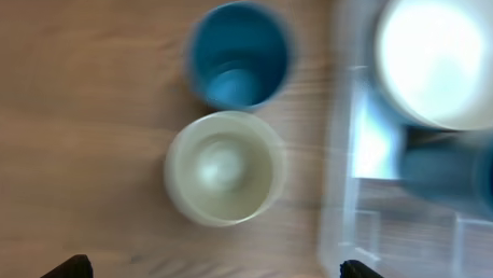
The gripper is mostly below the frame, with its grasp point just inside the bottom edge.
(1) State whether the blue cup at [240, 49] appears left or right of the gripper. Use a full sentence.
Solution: From the hand's current position, the blue cup at [240, 49] is to the right.
